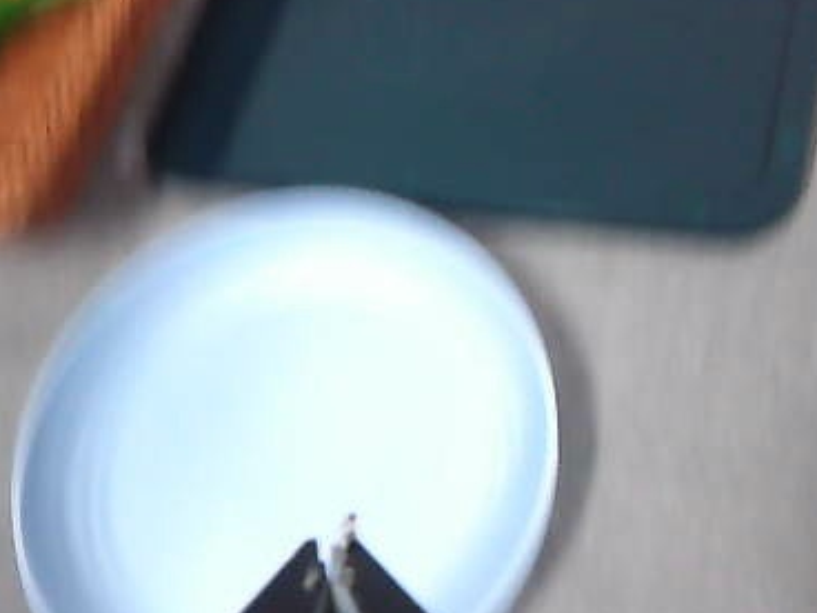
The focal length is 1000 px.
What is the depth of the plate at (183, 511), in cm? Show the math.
Actual size ≈ 20.4 cm
Opposite edges: (12, 486), (554, 390)
Apparent size = √((554 − 12)² + (486 − 390)²) = 550 px
Distance from the camera = focal length × actual size ÷ apparent size = 1000 × 20.4 ÷ 550 = 37.1 cm
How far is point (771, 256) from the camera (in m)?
0.35
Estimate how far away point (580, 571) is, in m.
0.32
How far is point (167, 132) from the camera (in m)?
0.45
